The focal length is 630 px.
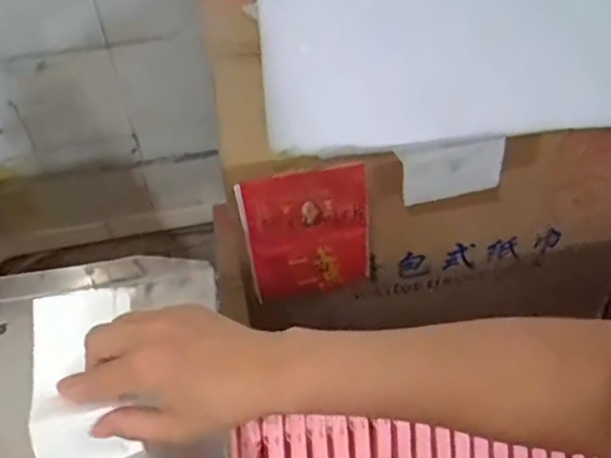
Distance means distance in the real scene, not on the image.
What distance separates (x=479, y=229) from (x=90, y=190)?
2.073 ft

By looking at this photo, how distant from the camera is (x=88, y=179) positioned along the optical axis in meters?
1.01

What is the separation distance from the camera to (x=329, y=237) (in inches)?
25.23

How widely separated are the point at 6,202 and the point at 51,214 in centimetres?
6.9

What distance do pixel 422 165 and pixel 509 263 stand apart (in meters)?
0.23

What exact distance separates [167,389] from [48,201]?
28.55 inches

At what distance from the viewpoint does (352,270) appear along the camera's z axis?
0.69m

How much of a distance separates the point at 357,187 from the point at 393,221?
0.240ft

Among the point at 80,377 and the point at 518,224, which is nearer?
the point at 80,377

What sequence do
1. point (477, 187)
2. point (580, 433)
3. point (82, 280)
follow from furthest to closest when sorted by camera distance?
1. point (477, 187)
2. point (82, 280)
3. point (580, 433)

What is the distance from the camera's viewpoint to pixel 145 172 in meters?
1.03

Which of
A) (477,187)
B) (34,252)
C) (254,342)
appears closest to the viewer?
(254,342)

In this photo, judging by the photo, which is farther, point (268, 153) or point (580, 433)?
point (268, 153)

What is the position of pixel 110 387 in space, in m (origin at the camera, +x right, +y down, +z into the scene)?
(-0.128, 0.104, 0.413)

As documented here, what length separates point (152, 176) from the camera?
3.408 feet

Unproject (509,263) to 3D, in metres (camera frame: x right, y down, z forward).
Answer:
(0.246, 0.042, 0.758)

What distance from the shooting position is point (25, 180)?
972mm

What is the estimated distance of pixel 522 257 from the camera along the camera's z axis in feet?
2.46

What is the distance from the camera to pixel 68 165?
0.98m

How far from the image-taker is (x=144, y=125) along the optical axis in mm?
951

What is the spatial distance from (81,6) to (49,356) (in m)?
0.55

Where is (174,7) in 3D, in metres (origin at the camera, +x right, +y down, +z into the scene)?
(-0.174, -0.294, 0.836)
